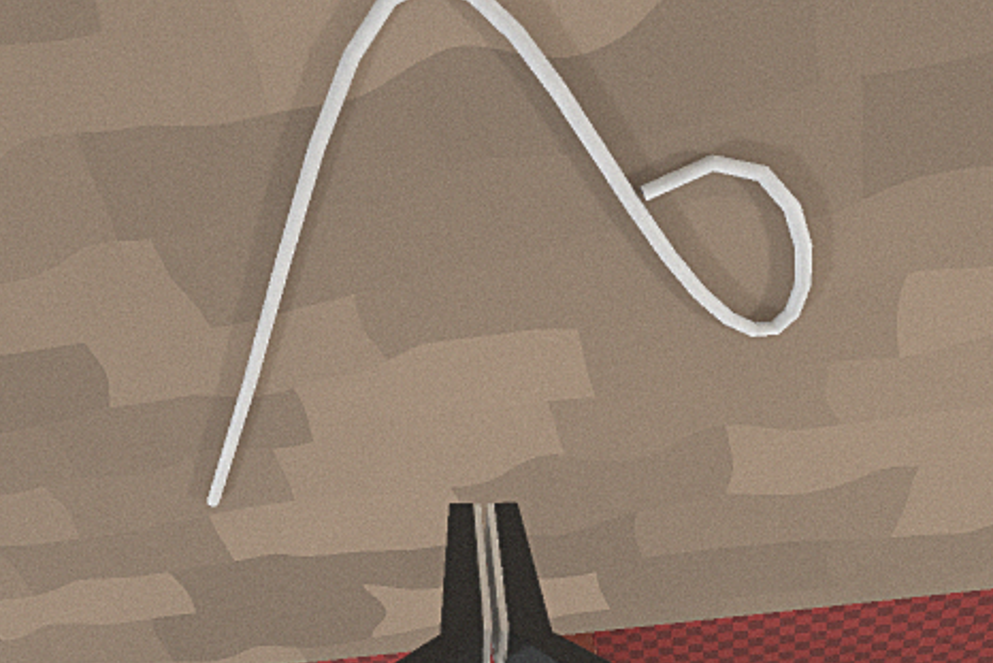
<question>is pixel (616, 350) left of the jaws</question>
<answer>nope</answer>
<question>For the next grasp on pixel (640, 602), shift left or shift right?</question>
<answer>right</answer>
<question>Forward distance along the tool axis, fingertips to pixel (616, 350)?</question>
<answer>roughly 0.080 meters</answer>
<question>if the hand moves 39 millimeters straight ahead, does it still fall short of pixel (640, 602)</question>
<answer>yep</answer>
